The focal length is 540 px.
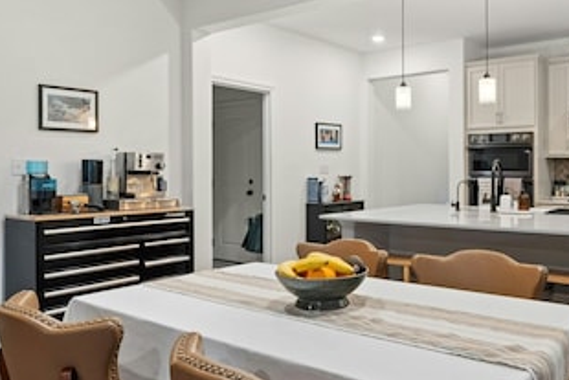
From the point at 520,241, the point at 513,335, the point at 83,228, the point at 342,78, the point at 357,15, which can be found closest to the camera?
the point at 513,335

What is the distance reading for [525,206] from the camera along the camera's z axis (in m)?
3.72

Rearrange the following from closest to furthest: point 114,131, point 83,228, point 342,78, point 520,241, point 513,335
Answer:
point 513,335 < point 520,241 < point 83,228 < point 114,131 < point 342,78

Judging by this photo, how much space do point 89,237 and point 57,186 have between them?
599mm

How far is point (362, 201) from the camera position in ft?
21.5

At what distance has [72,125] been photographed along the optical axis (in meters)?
4.08

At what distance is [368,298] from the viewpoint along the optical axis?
1824 mm

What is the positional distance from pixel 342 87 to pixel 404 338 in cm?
539

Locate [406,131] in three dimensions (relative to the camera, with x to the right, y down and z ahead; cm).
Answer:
(168, -80, 715)

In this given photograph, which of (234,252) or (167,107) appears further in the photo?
(234,252)

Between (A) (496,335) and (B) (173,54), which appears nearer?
(A) (496,335)

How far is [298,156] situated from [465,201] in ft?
6.16

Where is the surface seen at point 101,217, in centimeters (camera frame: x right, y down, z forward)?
(-111, 17, 370)

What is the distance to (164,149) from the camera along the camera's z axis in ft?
15.0

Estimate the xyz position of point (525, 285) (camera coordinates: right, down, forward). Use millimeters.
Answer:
(903, 359, 1890)

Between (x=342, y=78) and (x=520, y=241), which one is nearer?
(x=520, y=241)

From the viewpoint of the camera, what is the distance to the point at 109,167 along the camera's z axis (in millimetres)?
4272

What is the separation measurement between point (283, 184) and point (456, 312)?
14.2 ft

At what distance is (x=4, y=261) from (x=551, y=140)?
4873 mm

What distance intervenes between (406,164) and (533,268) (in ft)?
17.3

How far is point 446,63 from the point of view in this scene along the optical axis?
587 cm

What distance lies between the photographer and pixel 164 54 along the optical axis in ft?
15.1

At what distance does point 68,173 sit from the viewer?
4.08 m
